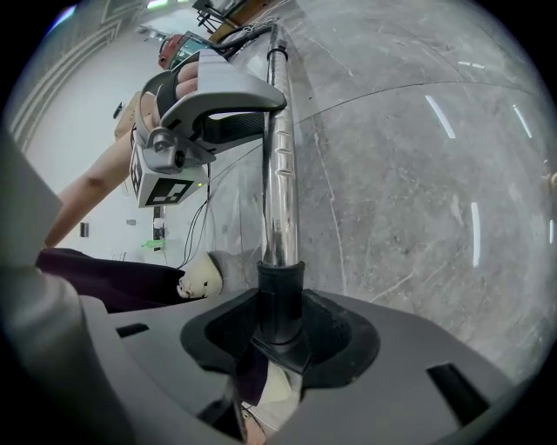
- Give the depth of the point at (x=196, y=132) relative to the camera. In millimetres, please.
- 108 mm
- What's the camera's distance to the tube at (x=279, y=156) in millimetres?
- 102 mm
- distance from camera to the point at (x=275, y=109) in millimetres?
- 108 mm
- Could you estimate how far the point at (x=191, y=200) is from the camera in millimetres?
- 447 mm
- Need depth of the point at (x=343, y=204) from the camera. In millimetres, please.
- 136 mm
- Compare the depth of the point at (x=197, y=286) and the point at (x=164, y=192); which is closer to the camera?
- the point at (x=164, y=192)
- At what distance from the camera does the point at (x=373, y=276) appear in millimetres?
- 114 mm
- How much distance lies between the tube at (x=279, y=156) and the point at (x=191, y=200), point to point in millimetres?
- 488 mm
